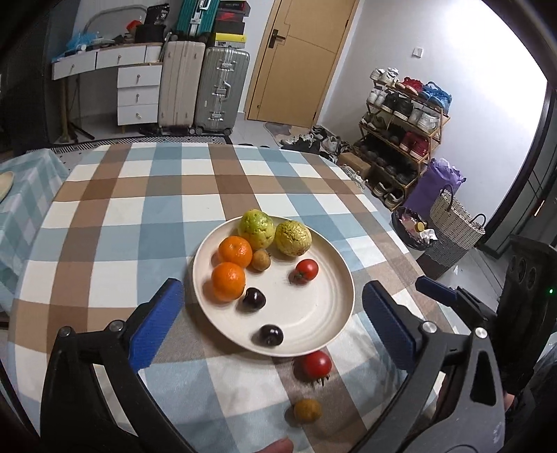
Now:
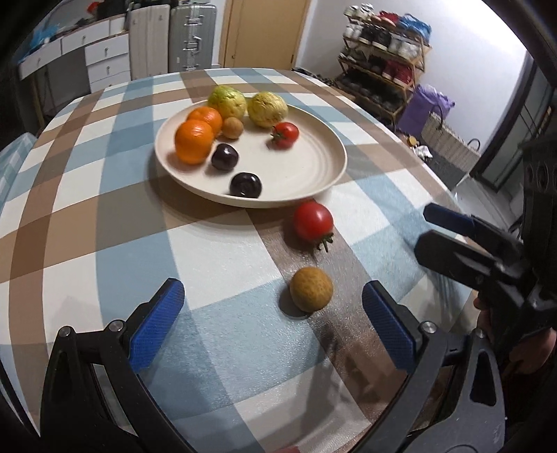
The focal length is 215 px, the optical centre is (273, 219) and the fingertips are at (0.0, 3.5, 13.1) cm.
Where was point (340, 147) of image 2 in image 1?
[351, 287]
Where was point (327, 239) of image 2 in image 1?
[325, 376]
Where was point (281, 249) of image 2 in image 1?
[291, 380]
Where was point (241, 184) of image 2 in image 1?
[267, 337]
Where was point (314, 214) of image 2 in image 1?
[319, 361]
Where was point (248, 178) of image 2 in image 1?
[273, 333]
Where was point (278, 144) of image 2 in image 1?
[299, 281]
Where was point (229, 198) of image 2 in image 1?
[256, 346]
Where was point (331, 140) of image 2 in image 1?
[344, 275]
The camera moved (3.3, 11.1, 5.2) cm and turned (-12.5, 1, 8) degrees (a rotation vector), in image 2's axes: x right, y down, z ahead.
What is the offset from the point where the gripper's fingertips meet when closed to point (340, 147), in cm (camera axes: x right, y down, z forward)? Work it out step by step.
Same point in image 1: (351, 287)
Lens distortion: too large to triangulate
Depth by eye: about 25.4 cm
Right of the camera: about 8.6 cm
Down from the camera: about -9.2 cm
From the fingertips = (right, down, depth) - fingertips = (8.6, -9.2, 25.4) - (0.0, 3.5, 13.1) = (8.6, -12.7, 12.3) cm
Between the fingers? no
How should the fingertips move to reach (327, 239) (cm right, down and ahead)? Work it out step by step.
Same point in image 1: (325, 376)
Lens distortion: too large to triangulate
Depth by eye: about 17.6 cm
Right of the camera = (x - centre x) * depth / focal length = (327 - 273) * 17.6 / 215 = 4.4 cm
Down from the camera = (y - centre y) * depth / focal length = (239 - 219) * 17.6 / 215 = 1.6 cm
From the fingertips = (right, down, depth) - fingertips = (4.4, 1.6, 17.6) - (0.0, 3.5, 13.1) = (4.4, -1.9, 4.5) cm
Between the fingers? no
